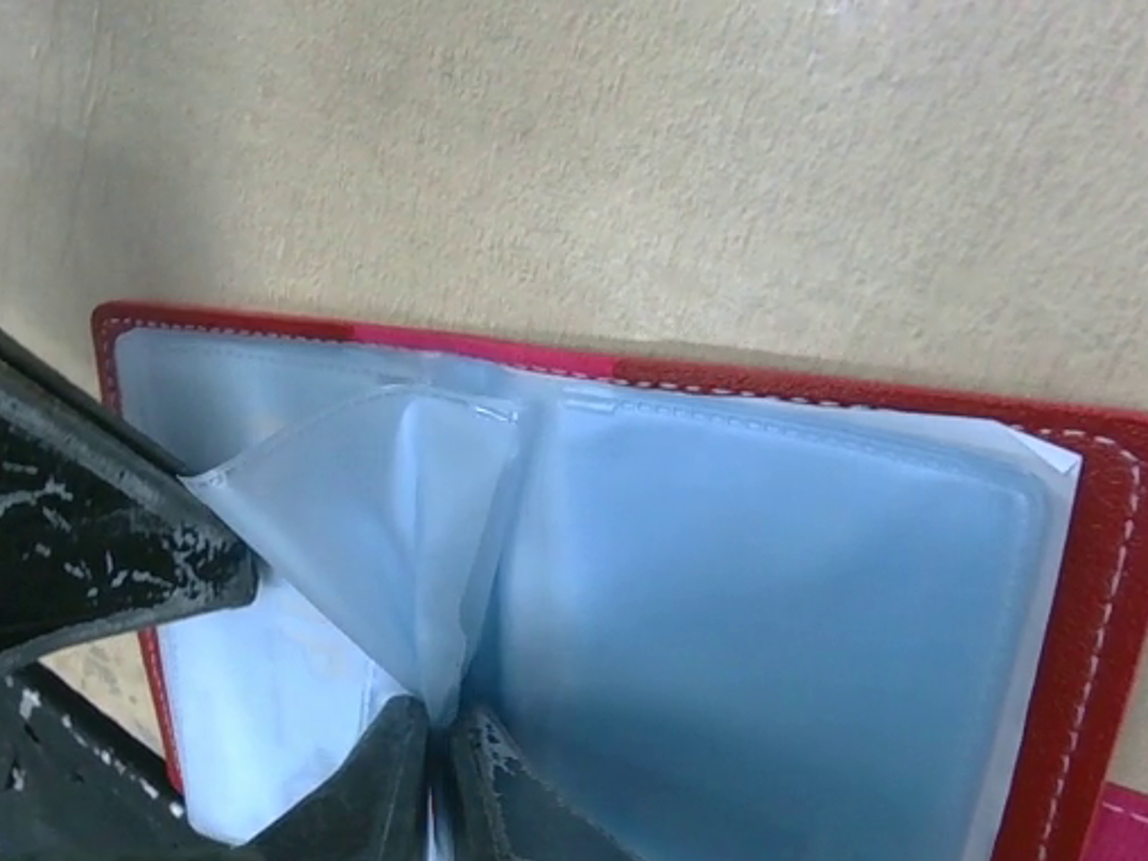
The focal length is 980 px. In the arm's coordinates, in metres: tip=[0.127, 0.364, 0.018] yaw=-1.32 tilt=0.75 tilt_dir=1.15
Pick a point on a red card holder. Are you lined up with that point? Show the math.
Red card holder: at (1131, 446)
Going straight down, the gripper lands at: (456, 719)
Error right in the picture ≈ 0.076 m
Error up in the picture ≈ 0.054 m
Picture right, in the arm's axes = (cos(yaw), sin(yaw)) = (cos(-1.32), sin(-1.32)) = (0.248, -0.969)
Picture up, in the arm's axes = (-sin(yaw), cos(yaw)) = (0.969, 0.248)
Move = error right × picture right + error up × picture up = 0.076 × (0.248, -0.969) + 0.054 × (0.969, 0.248) = (0.071, -0.060) m
New position = tip + move = (0.127, 0.364) + (0.071, -0.060) = (0.198, 0.304) m
Distance to move = √(0.071² + (-0.060)²) = 0.093 m
Lined up (within 0.02 m)? 0.093 ≥ 0.02, so no
